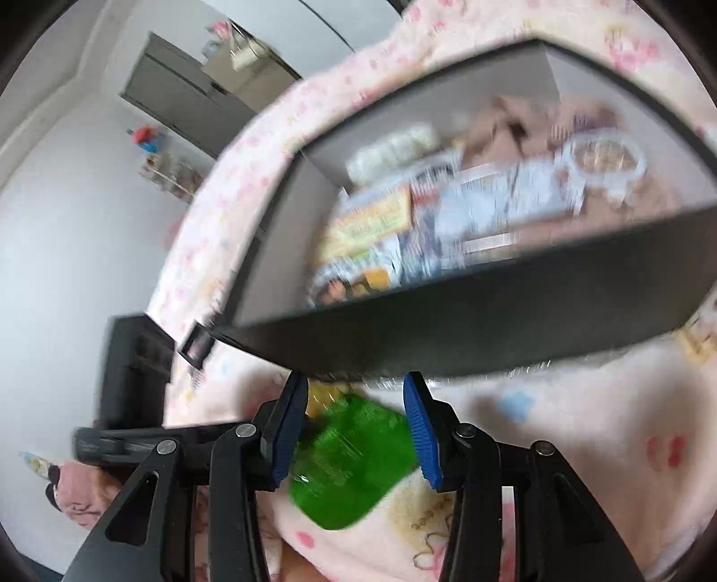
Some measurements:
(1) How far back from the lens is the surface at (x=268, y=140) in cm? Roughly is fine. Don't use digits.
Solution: Seventy-one centimetres
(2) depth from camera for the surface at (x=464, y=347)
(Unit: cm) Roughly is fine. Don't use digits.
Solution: Twelve centimetres
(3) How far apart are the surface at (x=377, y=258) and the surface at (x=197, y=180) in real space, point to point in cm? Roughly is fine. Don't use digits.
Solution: Two hundred seventy-six centimetres
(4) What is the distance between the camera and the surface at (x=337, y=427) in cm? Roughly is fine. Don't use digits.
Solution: Sixteen centimetres
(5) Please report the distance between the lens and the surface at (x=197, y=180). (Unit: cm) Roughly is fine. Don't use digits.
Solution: Two hundred sixteen centimetres
